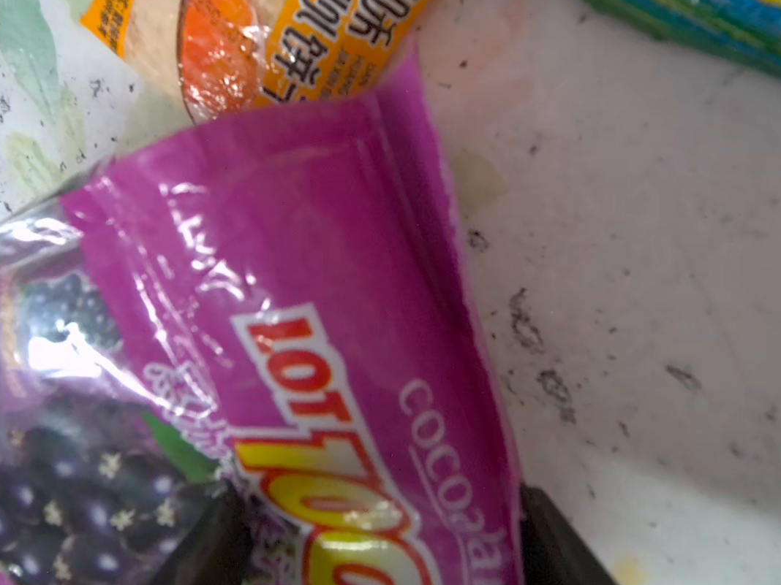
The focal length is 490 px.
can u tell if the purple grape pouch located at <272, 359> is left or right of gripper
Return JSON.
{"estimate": "left"}
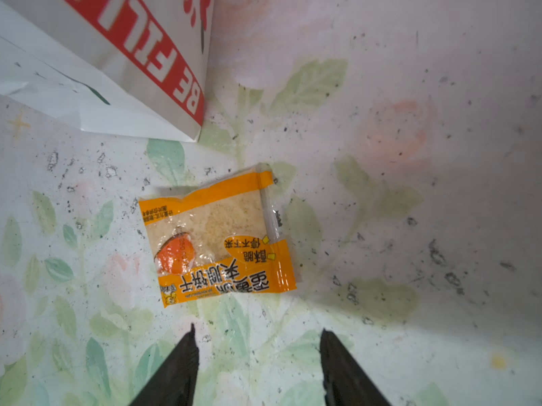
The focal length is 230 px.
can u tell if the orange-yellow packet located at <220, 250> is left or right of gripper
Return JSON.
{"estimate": "left"}
